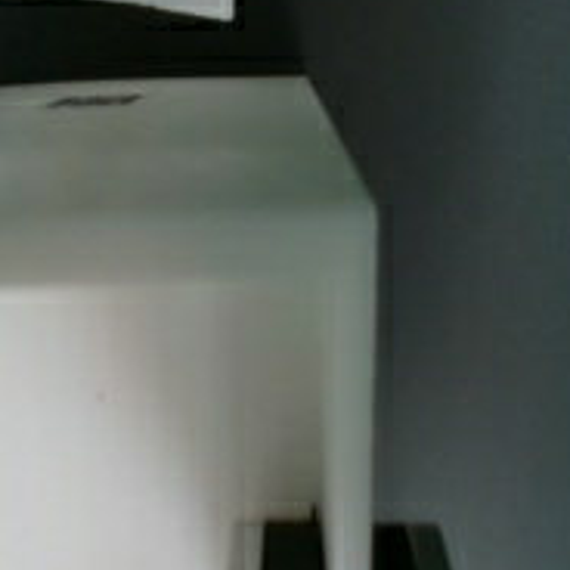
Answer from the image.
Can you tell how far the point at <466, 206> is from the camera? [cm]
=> 17.4
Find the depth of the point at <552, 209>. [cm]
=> 17.5
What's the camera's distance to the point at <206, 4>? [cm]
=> 16.1
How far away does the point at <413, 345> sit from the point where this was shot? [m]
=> 0.182
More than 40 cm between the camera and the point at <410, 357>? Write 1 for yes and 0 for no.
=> 0
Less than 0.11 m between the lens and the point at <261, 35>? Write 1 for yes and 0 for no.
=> 0
